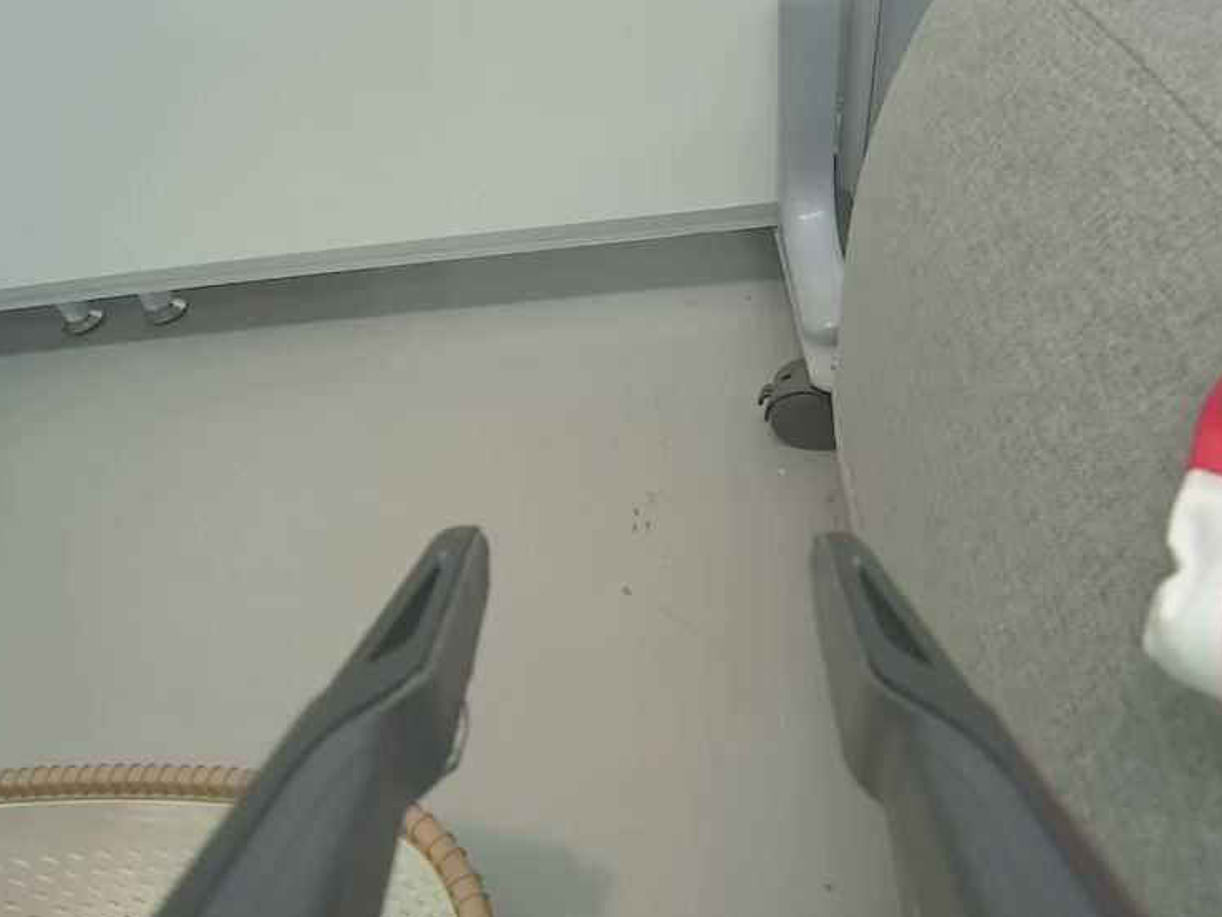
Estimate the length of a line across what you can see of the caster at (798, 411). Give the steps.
Real size ≈ 6.4 cm
Edge pixels: (774, 379), (828, 450)
Size in pixels = sqrt((828 - 774)^2 + (450 - 379)^2) = 89 px
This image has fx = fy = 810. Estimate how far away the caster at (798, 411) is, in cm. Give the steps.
Distance = focal length * real size / size in pixels = 810 * 6.4 / 89 = 58.2 cm
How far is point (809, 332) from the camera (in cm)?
56.4
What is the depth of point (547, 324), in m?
0.73
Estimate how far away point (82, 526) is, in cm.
63.4
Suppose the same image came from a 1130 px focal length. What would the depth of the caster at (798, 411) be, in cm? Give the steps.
Distance = focal length * real size / size in pixels = 1130 * 6.4 / 89 = 81.3 cm
